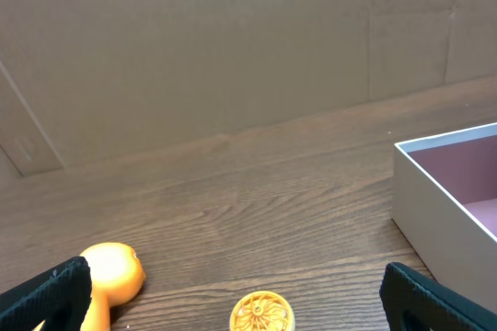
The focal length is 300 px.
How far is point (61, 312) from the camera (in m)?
0.081
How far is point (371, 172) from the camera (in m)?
0.397
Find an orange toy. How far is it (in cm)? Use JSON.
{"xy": [118, 275], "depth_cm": 27.9}
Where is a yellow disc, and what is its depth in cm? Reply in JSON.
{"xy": [262, 311], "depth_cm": 23.7}
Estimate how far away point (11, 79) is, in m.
0.553
